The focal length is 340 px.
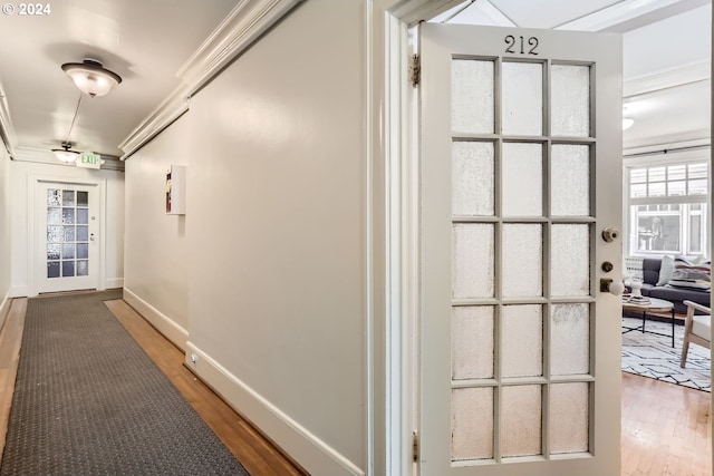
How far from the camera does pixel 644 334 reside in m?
3.90

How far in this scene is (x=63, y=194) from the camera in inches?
236

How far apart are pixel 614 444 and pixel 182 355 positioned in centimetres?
330

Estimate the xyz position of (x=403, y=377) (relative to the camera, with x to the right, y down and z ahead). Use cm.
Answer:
(18, 55, 132)

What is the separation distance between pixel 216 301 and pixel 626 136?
248 inches

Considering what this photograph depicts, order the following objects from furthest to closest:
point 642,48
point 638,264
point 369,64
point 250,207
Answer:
point 638,264, point 642,48, point 250,207, point 369,64

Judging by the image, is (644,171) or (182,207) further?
(644,171)

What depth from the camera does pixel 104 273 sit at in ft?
20.9

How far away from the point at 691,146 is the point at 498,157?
19.5 ft

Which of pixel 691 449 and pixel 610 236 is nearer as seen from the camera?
pixel 610 236

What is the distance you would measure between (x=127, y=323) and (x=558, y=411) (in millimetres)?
4660

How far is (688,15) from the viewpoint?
2244mm

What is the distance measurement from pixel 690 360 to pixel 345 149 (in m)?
3.89

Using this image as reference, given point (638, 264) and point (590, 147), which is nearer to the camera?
point (590, 147)

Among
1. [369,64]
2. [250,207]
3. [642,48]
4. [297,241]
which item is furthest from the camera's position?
[642,48]

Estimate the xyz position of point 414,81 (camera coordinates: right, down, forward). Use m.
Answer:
(0.23, -0.63, 1.36)

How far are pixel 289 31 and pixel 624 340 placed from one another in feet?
14.5

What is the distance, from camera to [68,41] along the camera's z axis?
2.37 m

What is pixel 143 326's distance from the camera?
4141mm

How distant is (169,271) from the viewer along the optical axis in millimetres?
3658

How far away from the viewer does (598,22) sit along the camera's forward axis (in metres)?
2.11

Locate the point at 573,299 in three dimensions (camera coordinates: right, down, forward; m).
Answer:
(0.95, 0.27, 1.47)

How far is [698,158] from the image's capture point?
202 inches
